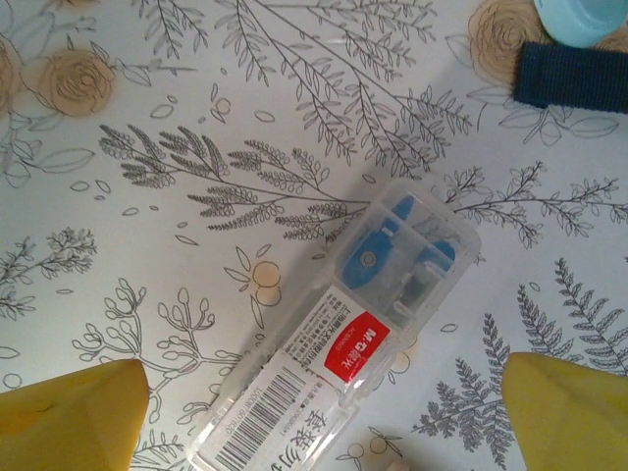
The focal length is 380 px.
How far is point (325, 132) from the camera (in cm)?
15.0
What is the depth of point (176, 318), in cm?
14.5
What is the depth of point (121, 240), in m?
0.14
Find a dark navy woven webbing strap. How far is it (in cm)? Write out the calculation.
Position in the image: (556, 74)
Endpoints: (570, 106), (575, 48)
Size in pixels = √((575 - 570)² + (106 - 48)²) = 58 px
Physical size ≈ 2.3 cm
Distance from the camera = focal length × physical size / size in pixels = 380 × 2.3 / 58 = 15.1 cm
